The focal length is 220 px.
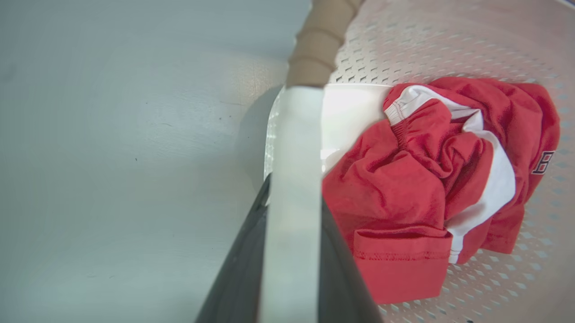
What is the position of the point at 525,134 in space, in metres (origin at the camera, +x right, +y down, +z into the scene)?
(0.182, -0.018, 0.159)

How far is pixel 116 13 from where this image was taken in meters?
0.156

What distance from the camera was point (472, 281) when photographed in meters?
0.199

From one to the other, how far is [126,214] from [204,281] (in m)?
0.092

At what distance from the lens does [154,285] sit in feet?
0.621

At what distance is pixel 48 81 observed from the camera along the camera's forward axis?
15.0 cm

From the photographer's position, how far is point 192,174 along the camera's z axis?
18.6 centimetres

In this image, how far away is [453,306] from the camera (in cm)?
18.2

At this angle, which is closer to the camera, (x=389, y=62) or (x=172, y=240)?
(x=389, y=62)

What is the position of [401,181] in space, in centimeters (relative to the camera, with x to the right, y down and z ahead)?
(8.8, 1.9, 16.8)

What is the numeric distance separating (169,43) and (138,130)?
73 mm

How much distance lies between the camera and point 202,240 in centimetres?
19.5

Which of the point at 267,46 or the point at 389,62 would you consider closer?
the point at 389,62

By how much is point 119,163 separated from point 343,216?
18.6cm

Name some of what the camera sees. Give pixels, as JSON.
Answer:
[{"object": "white side handle", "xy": [292, 180]}]

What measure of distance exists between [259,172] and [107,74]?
141mm

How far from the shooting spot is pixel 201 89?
0.178m
